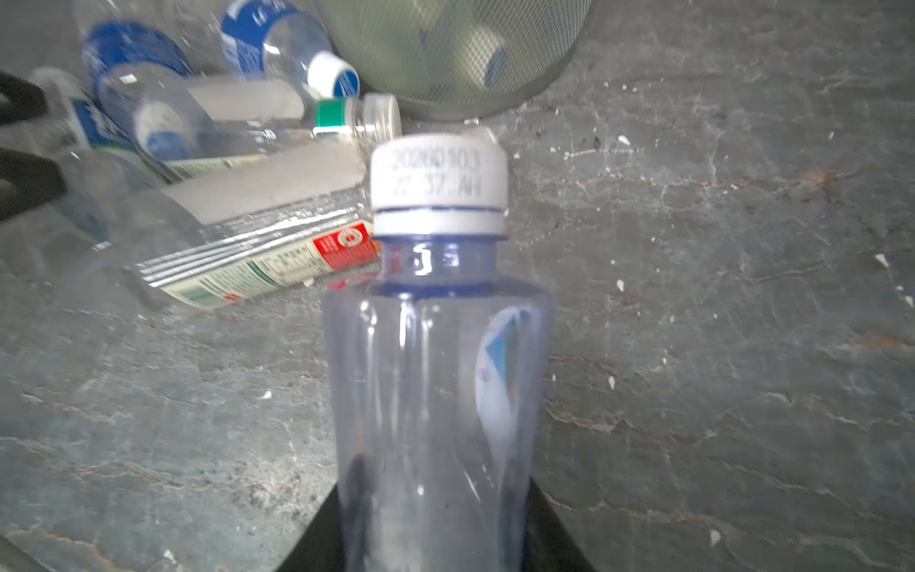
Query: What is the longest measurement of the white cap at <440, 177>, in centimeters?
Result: That's around 3.1 cm.
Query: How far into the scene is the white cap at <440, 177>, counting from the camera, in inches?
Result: Estimated at 2.7 in.
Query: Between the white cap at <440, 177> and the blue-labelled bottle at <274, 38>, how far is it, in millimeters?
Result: Looks like 221 mm.
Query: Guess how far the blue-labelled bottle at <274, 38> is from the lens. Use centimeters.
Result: It's 21.1 cm away.
